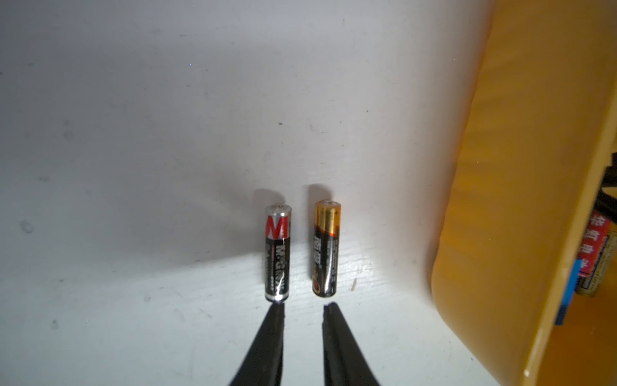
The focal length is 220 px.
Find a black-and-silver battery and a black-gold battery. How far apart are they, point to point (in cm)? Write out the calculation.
Black-and-silver battery: at (279, 211), depth ≈ 10.7 cm
Black-gold battery: at (326, 208), depth ≈ 11.2 cm
Difference in the image plane ≈ 2.4 cm
Depth difference = 11.2 − 10.7 = 0.5 cm
Straight-line distance = √(difference in the image plane² + depth difference²) = √(2.4² + 0.5²) = 2.5 cm
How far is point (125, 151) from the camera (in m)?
0.100
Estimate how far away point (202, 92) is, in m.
0.102
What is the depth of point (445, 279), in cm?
12.4
